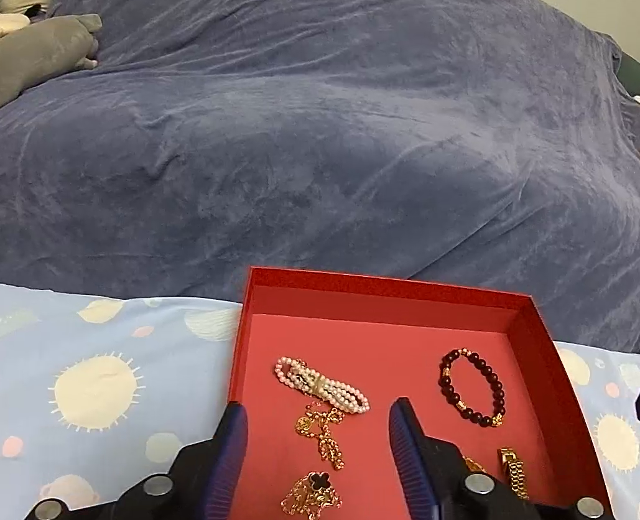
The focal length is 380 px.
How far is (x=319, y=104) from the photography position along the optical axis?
28.64 inches

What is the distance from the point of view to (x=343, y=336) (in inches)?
11.82

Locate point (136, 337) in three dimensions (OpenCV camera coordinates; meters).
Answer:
(-0.139, 0.055, 0.263)

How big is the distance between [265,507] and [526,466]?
7.50 inches

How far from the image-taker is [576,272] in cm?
74.7

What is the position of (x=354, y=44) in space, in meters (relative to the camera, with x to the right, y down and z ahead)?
(0.087, -0.568, 0.894)

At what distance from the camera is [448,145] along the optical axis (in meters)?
0.70

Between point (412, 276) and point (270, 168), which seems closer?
point (270, 168)

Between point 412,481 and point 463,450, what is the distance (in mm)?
186

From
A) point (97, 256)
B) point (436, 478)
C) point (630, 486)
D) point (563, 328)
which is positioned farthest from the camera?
point (563, 328)

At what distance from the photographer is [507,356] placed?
30.7 centimetres

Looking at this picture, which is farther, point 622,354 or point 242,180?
point 242,180

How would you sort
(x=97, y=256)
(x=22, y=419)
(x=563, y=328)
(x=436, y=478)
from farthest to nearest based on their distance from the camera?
1. (x=563, y=328)
2. (x=97, y=256)
3. (x=22, y=419)
4. (x=436, y=478)

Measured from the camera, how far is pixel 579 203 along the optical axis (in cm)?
71.2

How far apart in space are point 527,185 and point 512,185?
0.04 metres

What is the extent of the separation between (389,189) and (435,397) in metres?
0.47

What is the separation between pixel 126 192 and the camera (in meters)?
0.66

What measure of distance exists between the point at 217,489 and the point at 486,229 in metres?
0.74

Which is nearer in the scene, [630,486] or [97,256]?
[630,486]

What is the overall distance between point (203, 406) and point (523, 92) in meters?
1.16

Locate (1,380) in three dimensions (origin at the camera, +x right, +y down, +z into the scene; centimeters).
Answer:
(-24.4, 8.1, 20.8)

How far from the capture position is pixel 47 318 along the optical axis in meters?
0.26

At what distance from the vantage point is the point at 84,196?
2.153 ft
